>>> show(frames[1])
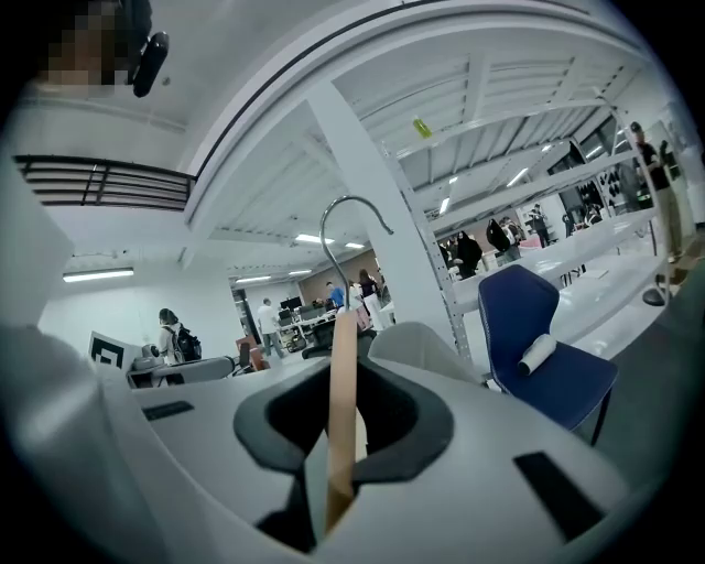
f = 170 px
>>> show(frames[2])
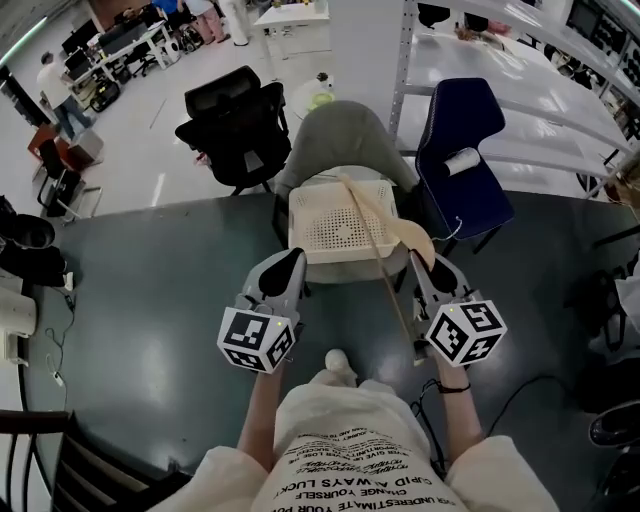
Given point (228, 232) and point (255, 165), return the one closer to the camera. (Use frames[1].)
Point (255, 165)
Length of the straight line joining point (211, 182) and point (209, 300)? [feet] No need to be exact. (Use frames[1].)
8 feet
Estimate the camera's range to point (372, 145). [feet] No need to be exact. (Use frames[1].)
2 feet
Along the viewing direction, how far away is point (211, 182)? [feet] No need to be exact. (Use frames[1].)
5 feet
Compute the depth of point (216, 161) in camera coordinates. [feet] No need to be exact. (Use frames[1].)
4 feet
